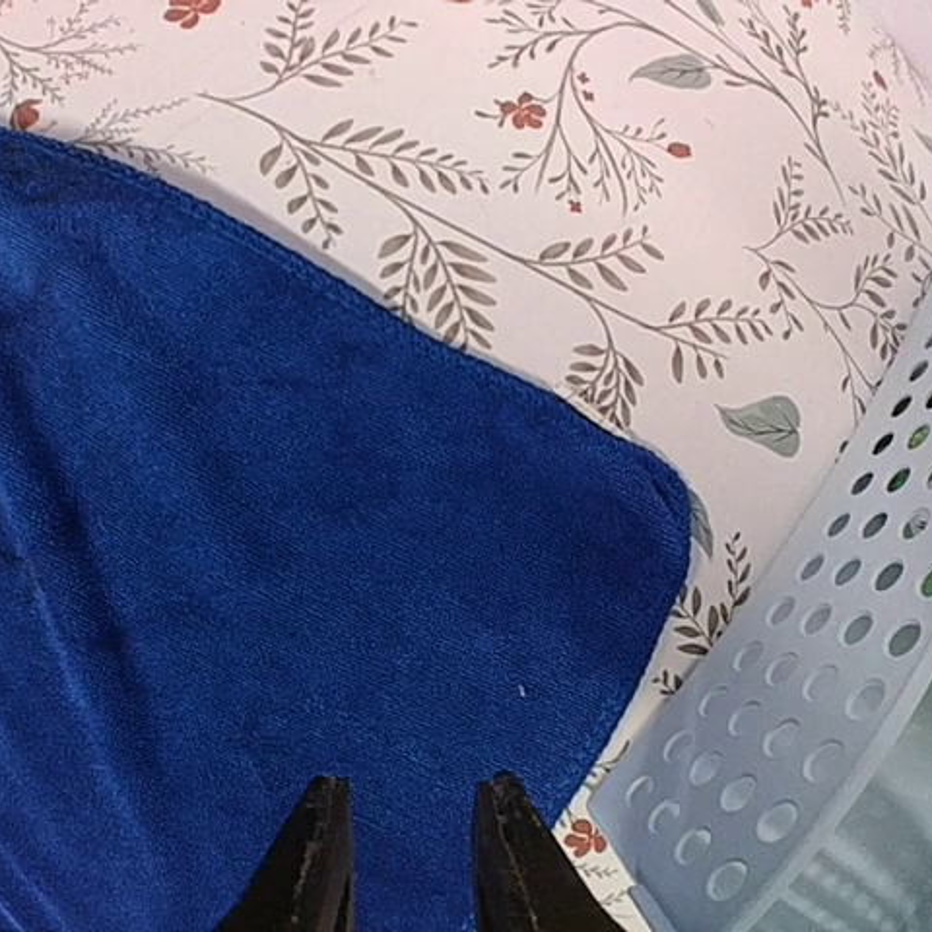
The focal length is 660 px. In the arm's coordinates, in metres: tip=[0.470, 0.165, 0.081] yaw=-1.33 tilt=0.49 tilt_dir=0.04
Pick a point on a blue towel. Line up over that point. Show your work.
Blue towel: at (160, 538)
Where the gripper would land: (381, 679)
Gap right in the picture ≈ -0.056 m
Gap up in the picture ≈ 0.037 m
Picture right, in the arm's axes = (cos(yaw), sin(yaw)) = (cos(-1.33), sin(-1.33)) = (0.238, -0.971)
Picture up, in the arm's axes = (-sin(yaw), cos(yaw)) = (0.971, 0.238)
Move = gap right · picture right + gap up · picture up = -0.056 · (0.238, -0.971) + 0.037 · (0.971, 0.238) = (0.023, 0.063) m
Target = tip + move = (0.470, 0.165) + (0.023, 0.063) = (0.493, 0.228) m
Distance to move = √(0.023² + 0.063²) = 0.067 m
Lined up to begin with (within 0.02 m)? 0.067 ≥ 0.02, so no
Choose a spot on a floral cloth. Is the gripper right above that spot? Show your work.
Floral cloth: at (674, 208)
Where the gripper would land: (381, 679)
Gap right in the picture ≈ 0.090 m
Gap up in the picture ≈ 0.129 m
Picture right, in the arm's axes = (cos(yaw), sin(yaw)) = (cos(-1.33), sin(-1.33)) = (0.238, -0.971)
Picture up, in the arm's axes = (-sin(yaw), cos(yaw)) = (0.971, 0.238)
Move = gap right · picture right + gap up · picture up = 0.090 · (0.238, -0.971) + 0.129 · (0.971, 0.238) = (0.147, -0.057) m
Target = tip + move = (0.470, 0.165) + (0.147, -0.057) = (0.617, 0.108) m
Distance to move = √(0.147² + (-0.057)²) = 0.158 m
Lined up (within 0.02 m)? 0.158 ≥ 0.02, so no
